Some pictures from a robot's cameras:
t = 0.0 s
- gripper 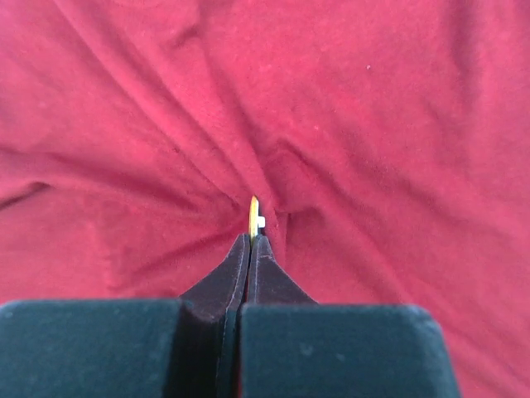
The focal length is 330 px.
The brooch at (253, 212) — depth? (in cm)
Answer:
15.8 cm
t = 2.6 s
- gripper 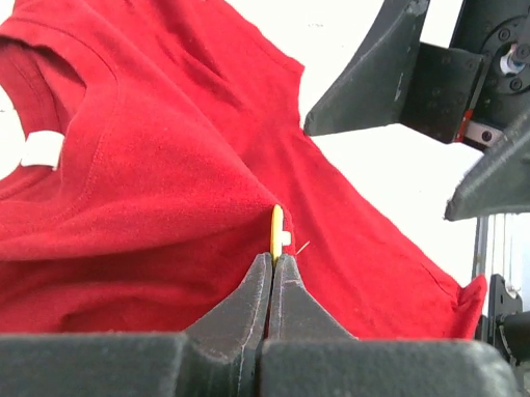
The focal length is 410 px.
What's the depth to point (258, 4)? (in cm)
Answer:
51.3 cm
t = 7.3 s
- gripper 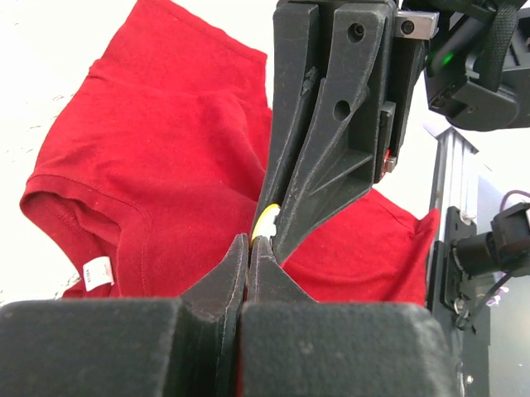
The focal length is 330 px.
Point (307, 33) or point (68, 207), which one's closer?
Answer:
Point (307, 33)
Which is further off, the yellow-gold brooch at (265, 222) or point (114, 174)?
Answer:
Point (114, 174)
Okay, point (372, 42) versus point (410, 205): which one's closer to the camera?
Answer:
Point (372, 42)
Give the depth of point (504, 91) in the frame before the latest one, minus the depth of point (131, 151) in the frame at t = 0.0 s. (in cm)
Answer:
3.6 cm
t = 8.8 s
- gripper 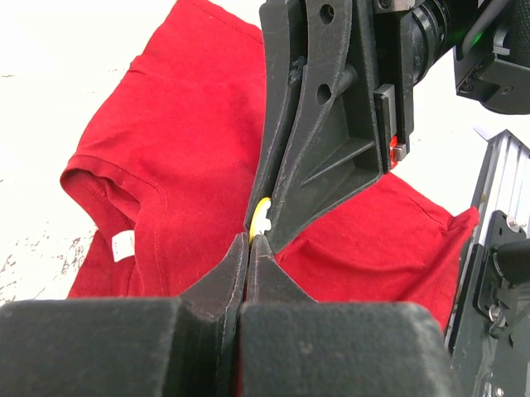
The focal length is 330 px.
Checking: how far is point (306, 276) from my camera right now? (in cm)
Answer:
36.4 cm
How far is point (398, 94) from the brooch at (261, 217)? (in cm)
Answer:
9.4 cm
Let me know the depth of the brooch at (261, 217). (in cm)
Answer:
16.5 cm
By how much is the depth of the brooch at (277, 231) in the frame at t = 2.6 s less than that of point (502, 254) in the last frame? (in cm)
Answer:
32.7 cm
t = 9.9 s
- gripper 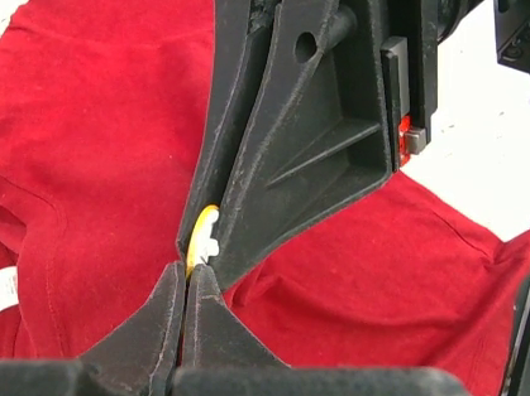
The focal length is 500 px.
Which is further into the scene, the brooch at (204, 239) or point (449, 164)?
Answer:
Point (449, 164)
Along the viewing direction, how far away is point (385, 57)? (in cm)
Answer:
16.8 cm
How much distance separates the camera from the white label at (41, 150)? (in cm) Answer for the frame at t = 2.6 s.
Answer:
26.3 cm
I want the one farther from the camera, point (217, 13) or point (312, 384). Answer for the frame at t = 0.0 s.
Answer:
Point (217, 13)
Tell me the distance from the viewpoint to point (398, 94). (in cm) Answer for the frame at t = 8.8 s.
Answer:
16.4 cm
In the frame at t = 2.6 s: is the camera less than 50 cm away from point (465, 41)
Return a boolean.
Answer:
True
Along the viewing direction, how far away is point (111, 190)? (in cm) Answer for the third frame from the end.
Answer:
30.0 cm
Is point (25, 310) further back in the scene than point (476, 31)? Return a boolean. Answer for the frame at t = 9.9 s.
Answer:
False
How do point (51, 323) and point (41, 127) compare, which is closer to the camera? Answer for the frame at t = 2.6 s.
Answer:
Point (51, 323)
